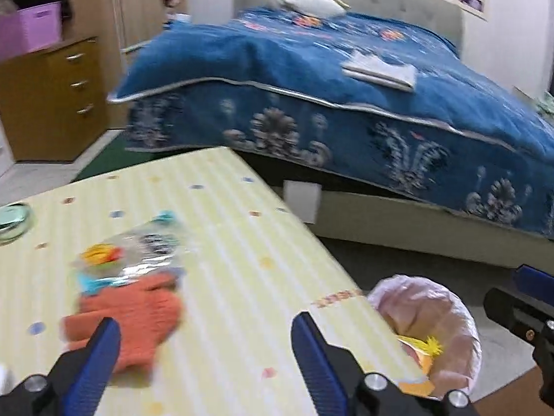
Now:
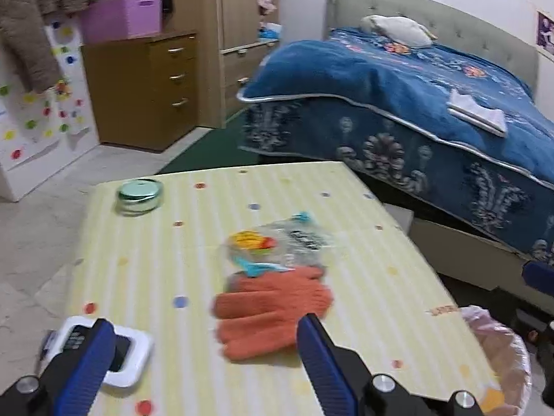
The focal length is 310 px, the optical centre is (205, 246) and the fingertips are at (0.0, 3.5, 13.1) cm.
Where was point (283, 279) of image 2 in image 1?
[119, 294]
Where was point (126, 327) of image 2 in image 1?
out of view
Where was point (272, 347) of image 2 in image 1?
[110, 368]
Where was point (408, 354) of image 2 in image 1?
[282, 358]
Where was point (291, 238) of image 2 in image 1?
[141, 245]
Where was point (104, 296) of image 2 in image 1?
out of view
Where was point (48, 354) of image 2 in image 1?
out of view
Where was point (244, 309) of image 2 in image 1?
[84, 330]
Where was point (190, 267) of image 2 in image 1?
[48, 290]
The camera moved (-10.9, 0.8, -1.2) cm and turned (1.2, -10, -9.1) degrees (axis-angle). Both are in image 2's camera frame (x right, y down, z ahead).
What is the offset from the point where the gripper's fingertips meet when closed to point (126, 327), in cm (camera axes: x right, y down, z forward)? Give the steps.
In image 1: out of view, so can't triangulate
Depth ≈ 27.3 cm
Right of the camera ≈ -7.2 cm
Down from the camera ≈ 7.5 cm
From the fingertips = (right, down, depth) − fingertips = (-7.2, 7.5, 27.3) − (0.0, 3.5, 13.1) = (-7.2, 4.0, 14.2) cm
Between the fingers? no
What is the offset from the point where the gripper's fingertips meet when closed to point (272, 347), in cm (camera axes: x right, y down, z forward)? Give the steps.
In image 1: (110, 368)
Lens distortion: too large to triangulate
Depth ≈ 25.2 cm
Right of the camera ≈ 5.8 cm
Down from the camera ≈ 8.6 cm
From the fingertips = (right, down, depth) − fingertips = (5.8, 8.6, 25.2) − (0.0, 3.5, 13.1) = (5.8, 5.1, 12.1) cm
Between the fingers? no
